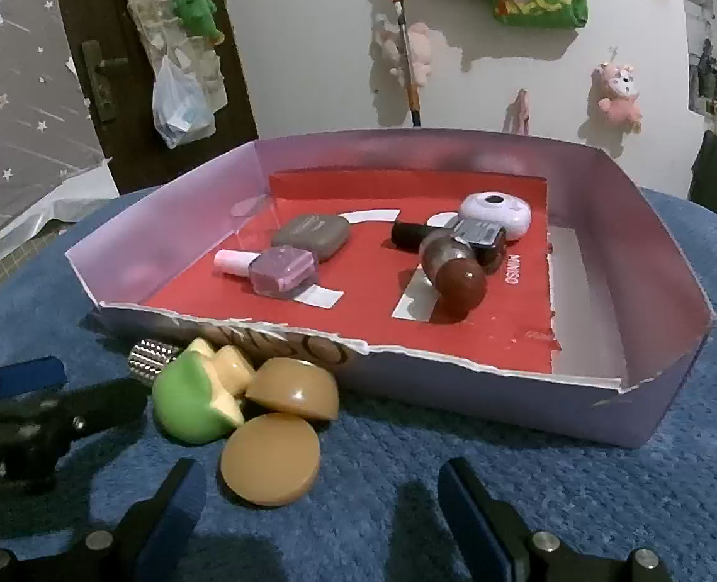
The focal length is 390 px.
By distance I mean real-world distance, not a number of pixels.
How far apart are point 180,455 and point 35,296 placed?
0.35 metres

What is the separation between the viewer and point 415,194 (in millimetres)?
322

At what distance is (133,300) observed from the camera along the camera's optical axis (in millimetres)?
241

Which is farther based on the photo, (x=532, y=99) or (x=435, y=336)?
(x=532, y=99)

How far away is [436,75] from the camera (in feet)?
4.04

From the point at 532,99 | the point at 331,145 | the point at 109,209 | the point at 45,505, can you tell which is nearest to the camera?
the point at 45,505

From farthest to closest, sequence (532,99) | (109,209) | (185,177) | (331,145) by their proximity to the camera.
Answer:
(532,99), (109,209), (331,145), (185,177)

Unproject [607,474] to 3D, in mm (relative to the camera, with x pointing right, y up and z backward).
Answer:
(102, -65, -117)

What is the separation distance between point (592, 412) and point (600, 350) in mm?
70

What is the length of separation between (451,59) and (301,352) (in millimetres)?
1397

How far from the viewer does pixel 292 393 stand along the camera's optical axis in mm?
136

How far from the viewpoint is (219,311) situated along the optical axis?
228 mm

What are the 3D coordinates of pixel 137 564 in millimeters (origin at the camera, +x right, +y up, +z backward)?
(-44, -53, -53)

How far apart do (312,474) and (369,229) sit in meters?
0.21

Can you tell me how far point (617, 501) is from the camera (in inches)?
4.20

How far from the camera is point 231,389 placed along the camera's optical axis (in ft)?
0.48

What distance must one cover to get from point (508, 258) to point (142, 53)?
1.21m

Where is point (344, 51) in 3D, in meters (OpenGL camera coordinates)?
(-0.026, 0.915, -1.263)

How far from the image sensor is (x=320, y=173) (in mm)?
344

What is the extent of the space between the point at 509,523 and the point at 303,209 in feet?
1.04

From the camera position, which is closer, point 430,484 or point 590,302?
point 430,484

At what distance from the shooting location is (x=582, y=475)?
119mm

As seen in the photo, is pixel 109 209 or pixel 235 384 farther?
pixel 109 209
